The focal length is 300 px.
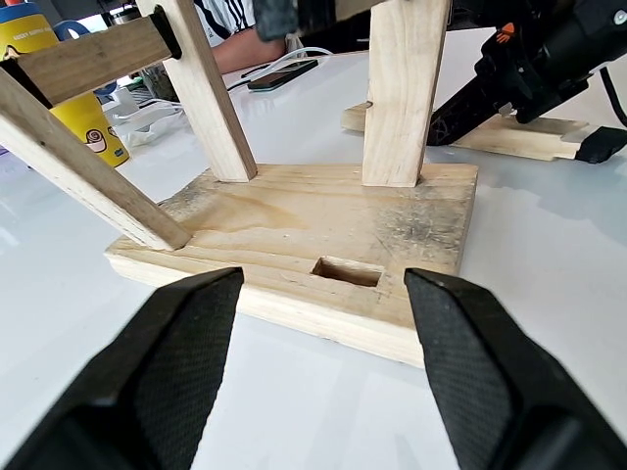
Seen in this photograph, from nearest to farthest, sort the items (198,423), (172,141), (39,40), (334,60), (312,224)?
(198,423)
(312,224)
(39,40)
(172,141)
(334,60)

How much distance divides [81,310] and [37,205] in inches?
12.54

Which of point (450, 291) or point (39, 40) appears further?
point (39, 40)

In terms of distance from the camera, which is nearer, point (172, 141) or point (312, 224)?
point (312, 224)

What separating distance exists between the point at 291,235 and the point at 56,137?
124 millimetres

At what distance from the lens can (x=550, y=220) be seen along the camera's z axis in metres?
0.18

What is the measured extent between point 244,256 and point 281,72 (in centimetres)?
59.8

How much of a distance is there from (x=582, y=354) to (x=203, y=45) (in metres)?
0.28

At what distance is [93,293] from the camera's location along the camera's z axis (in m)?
0.23

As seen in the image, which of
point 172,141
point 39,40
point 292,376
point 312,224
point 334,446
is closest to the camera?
point 334,446

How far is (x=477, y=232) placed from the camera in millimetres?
187

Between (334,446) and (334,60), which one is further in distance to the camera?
(334,60)

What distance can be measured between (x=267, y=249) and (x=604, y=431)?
15.4 centimetres

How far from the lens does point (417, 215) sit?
0.519 feet

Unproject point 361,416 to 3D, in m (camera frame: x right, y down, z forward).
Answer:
(0.018, 0.068, 0.125)

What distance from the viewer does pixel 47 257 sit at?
0.29m

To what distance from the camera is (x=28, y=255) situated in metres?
0.31

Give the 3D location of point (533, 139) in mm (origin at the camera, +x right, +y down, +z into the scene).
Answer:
(161, -88, 224)

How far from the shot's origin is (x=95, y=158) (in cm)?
15.7

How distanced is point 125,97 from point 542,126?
2.153 ft

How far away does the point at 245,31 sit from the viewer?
79.7 cm

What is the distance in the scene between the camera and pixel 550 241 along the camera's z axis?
16.9 centimetres

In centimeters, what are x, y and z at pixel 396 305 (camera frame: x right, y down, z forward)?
(3.1, 2.0, 12.1)
